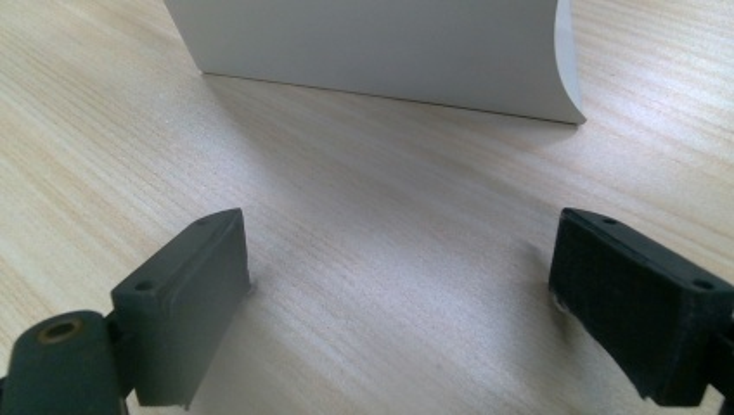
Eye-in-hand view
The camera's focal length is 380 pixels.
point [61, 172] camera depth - 12 cm
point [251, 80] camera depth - 14 cm
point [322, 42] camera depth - 12 cm
